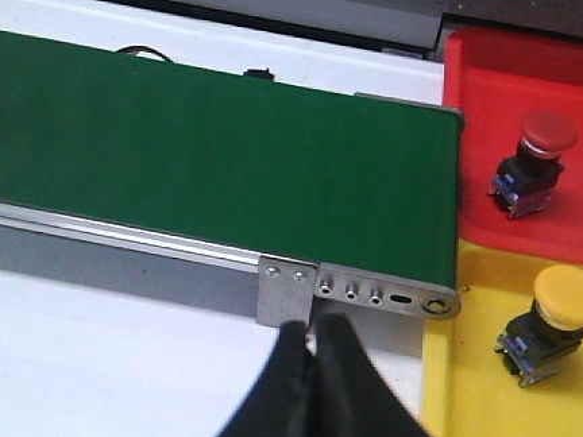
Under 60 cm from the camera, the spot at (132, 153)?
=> Yes.
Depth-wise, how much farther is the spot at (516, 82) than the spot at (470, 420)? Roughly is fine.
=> 20 cm.
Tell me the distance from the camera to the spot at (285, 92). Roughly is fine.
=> 46 cm.
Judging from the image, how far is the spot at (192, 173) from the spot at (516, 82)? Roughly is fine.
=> 34 cm.
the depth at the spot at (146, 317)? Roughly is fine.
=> 42 cm.
